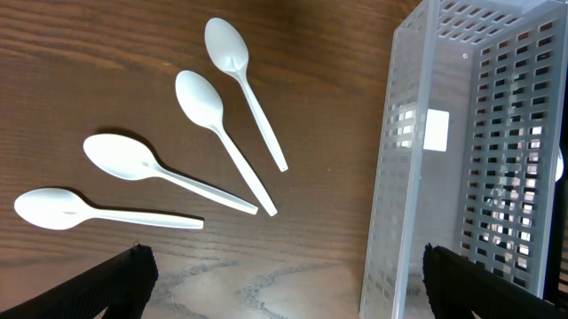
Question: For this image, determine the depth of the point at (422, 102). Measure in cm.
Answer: 23.0 cm.

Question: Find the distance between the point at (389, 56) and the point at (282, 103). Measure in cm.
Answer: 13.1 cm.

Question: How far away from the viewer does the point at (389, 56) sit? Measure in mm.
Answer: 317 mm.

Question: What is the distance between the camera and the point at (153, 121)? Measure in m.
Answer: 0.279 m.

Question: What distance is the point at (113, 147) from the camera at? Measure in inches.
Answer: 10.4 in.

